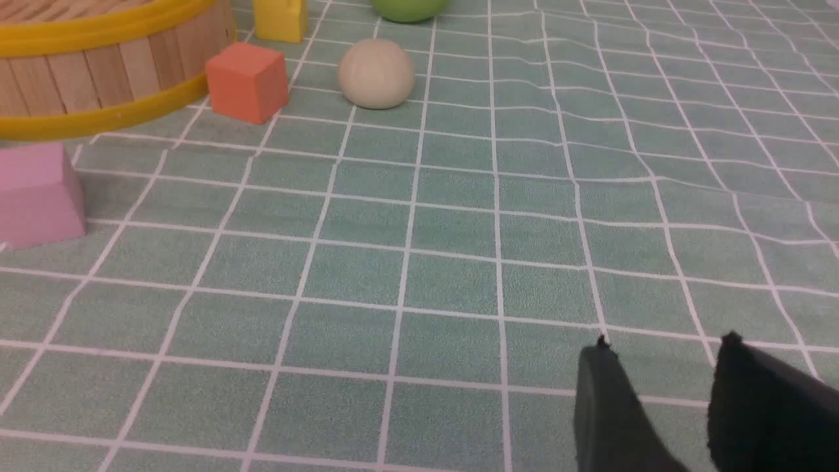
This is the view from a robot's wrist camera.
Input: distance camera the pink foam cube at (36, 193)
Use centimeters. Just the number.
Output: 28.2
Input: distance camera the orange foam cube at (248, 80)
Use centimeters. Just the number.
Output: 37.5
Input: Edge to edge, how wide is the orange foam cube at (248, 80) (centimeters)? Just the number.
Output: 5.2
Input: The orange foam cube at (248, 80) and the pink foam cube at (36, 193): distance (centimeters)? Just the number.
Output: 14.2
